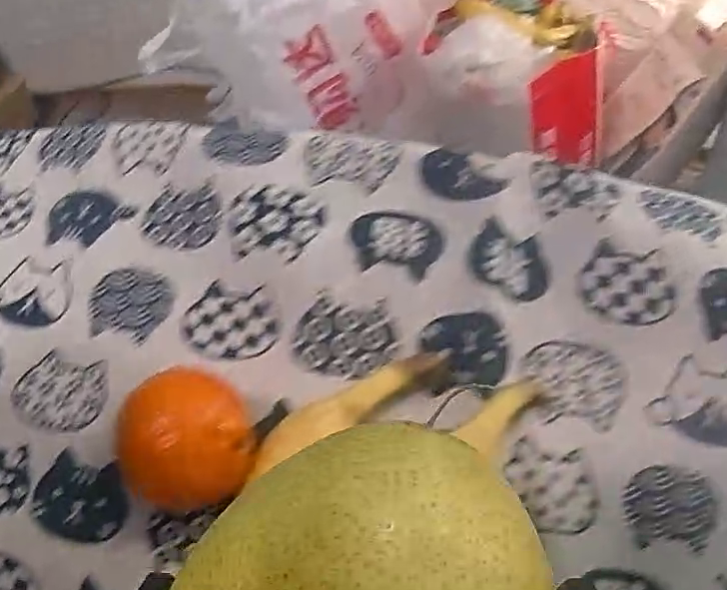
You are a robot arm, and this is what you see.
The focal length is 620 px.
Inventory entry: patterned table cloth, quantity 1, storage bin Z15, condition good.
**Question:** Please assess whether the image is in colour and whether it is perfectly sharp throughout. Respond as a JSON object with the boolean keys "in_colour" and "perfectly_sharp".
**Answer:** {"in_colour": true, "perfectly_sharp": false}

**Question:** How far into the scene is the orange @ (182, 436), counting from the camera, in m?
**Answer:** Approximately 0.184 m

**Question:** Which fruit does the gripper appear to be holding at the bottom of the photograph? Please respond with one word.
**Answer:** Pear

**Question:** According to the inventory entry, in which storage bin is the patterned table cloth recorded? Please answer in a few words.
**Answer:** Storage bin Z15

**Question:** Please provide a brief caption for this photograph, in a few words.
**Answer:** Fruit on a cat-patterned cloth

